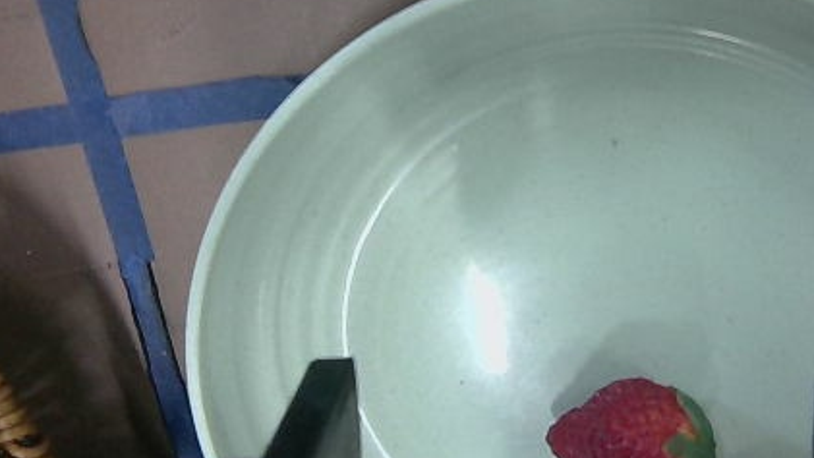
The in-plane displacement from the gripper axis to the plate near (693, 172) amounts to 2.6 centimeters right and 2.8 centimeters up.
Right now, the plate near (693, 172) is 6.3 centimeters from the gripper tips.
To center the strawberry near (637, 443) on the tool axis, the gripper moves 1.3 centimeters right and 3.0 centimeters down.
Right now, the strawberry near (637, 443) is 4.9 centimeters from the gripper tips.
